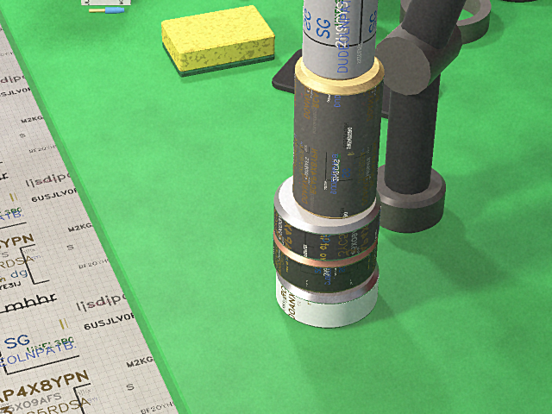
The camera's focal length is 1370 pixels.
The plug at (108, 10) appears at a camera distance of 59.5 inches.
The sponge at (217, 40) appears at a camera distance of 55.7 inches.
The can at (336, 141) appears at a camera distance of 39.9 inches.
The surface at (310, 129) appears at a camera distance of 40.0 inches.
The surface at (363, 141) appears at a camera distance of 40.2 inches.
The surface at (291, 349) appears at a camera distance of 43.3 inches.
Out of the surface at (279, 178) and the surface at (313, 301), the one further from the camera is the surface at (279, 178).
